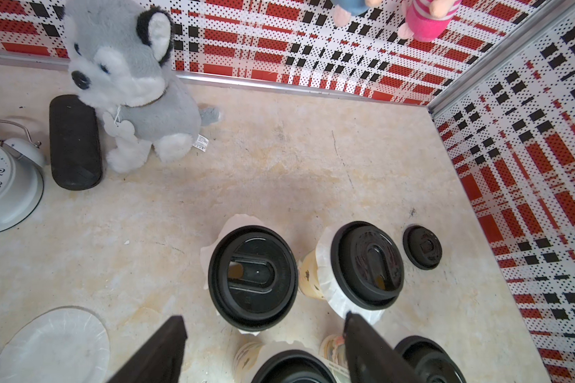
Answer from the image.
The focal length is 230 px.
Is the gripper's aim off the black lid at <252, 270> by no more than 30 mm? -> No.
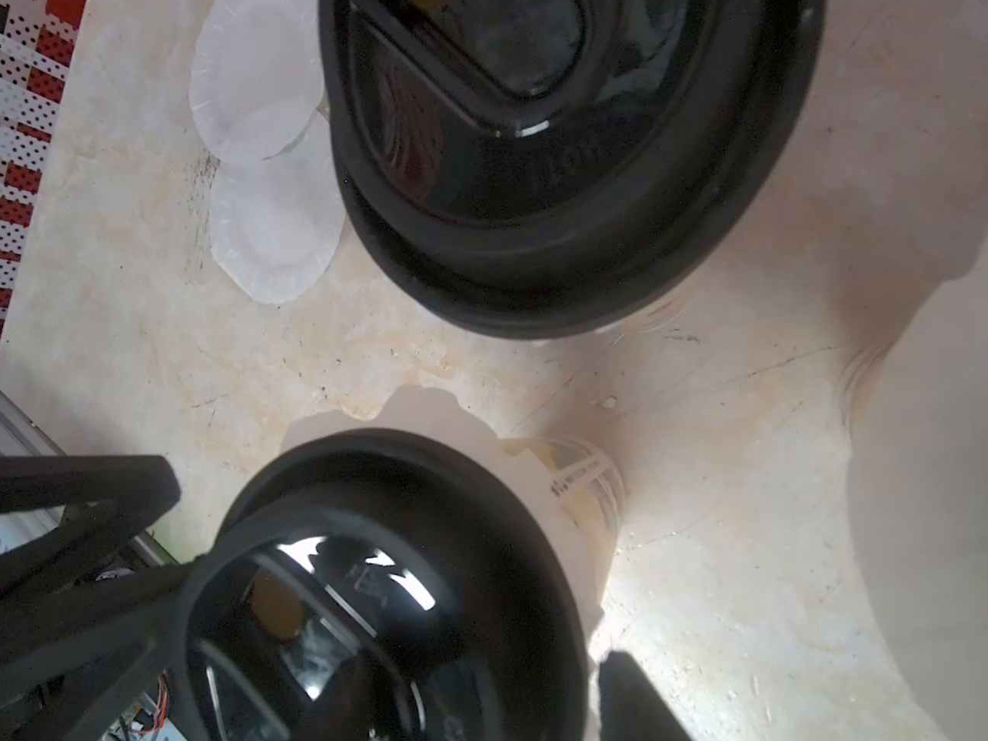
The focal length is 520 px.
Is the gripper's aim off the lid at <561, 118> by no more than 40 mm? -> No.
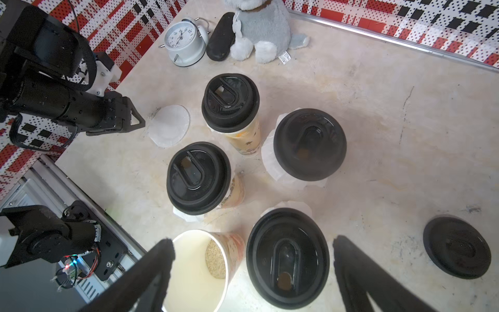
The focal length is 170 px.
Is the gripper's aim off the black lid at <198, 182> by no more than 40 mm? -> No.
